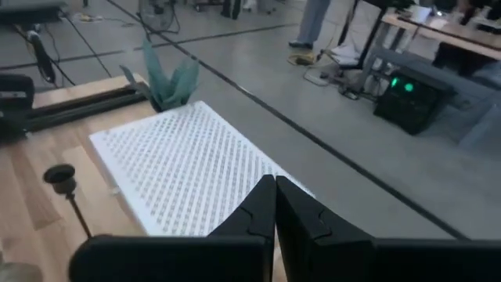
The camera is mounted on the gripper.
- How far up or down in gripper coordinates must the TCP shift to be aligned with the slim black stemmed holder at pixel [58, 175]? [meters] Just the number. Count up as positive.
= -0.090
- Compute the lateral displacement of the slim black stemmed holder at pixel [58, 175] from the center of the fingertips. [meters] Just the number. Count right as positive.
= -0.244
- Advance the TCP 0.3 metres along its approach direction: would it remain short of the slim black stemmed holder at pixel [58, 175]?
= nope
